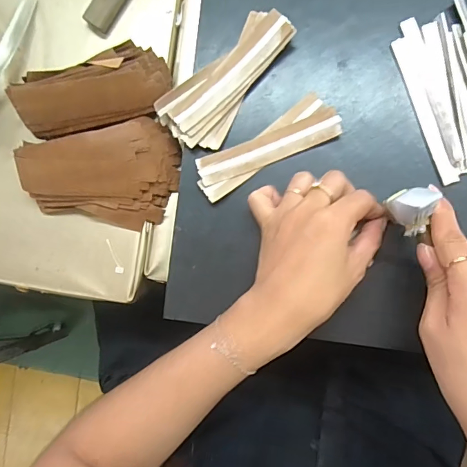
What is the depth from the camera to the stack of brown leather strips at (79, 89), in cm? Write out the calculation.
Edge pixels: (18, 116), (168, 68)
Real span across the view: about 14.0 cm
Apparent span = sqrt((168 - 18)^2 + (116 - 68)^2) = 157 px
Focal length: about 410 px
Distance from the camera = focal length * real span / apparent span = 410 * 14.0 / 157 = 36.6 cm
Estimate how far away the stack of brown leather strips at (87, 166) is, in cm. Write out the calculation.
Edge pixels: (17, 171), (180, 171)
Real span across the view: about 14.6 cm
Apparent span = 180 - 17 = 163 px
Distance from the camera = focal length * real span / apparent span = 410 * 14.6 / 163 = 36.7 cm
